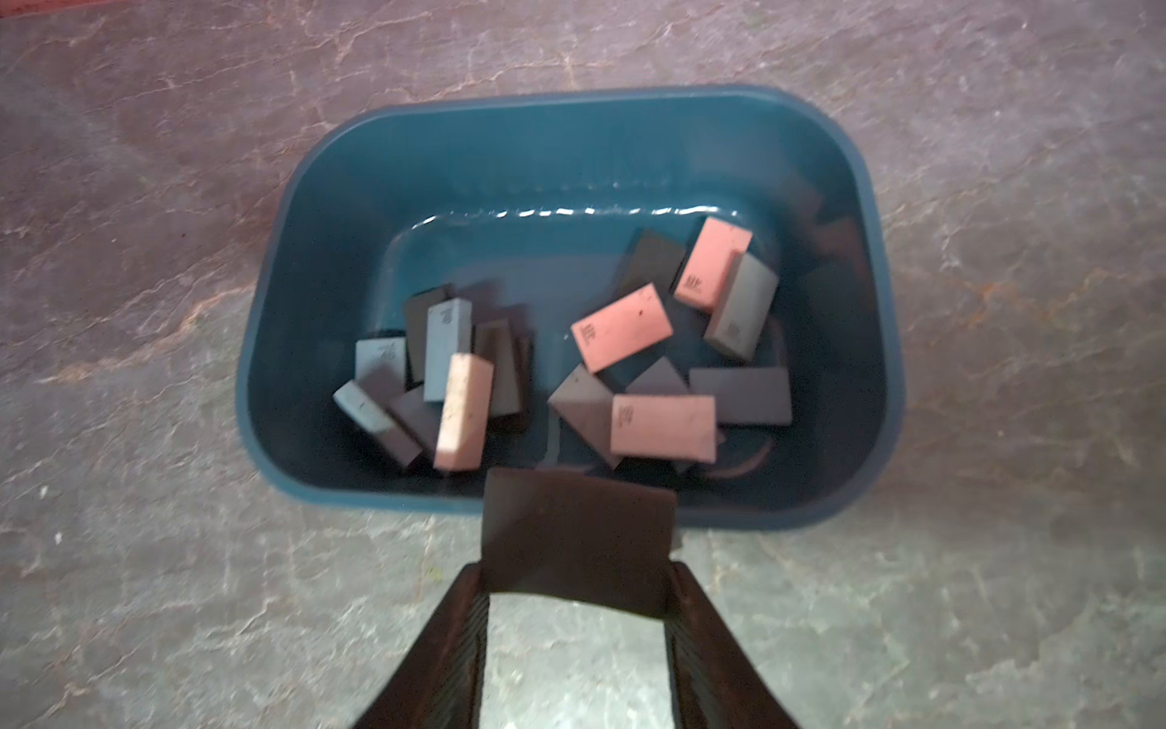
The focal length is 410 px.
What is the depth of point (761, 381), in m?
0.190
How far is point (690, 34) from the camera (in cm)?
26.5
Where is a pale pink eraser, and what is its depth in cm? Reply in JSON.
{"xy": [629, 325], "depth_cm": 19.8}
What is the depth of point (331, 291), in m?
0.204
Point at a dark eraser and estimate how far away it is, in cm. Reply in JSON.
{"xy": [577, 535], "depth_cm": 9.4}
